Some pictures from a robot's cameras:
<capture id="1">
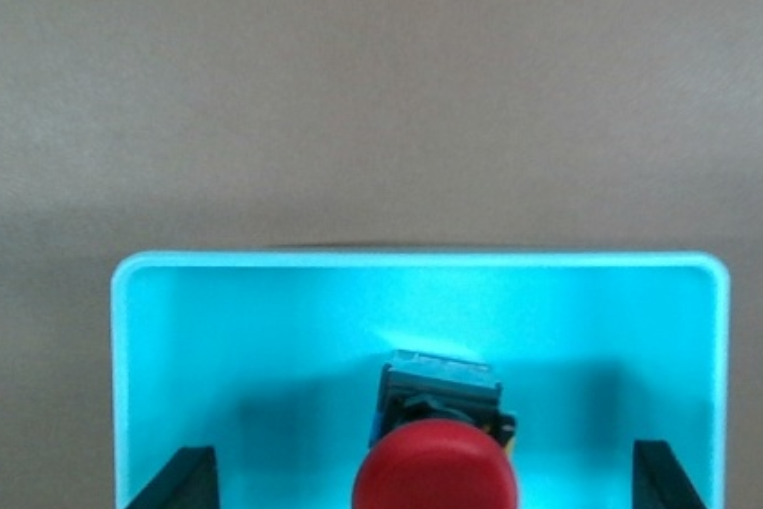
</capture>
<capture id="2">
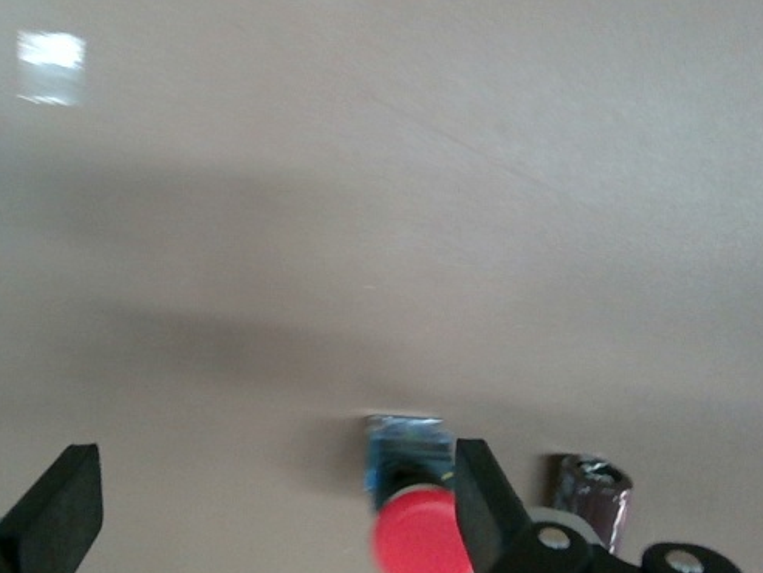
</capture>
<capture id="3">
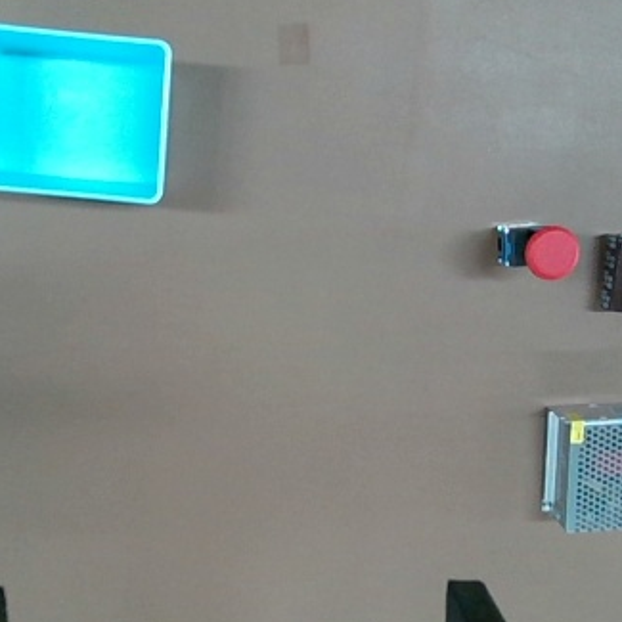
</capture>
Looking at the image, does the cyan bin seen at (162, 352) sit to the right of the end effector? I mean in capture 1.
No
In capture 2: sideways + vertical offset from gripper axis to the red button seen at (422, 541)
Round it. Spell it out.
Five centimetres right; five centimetres down
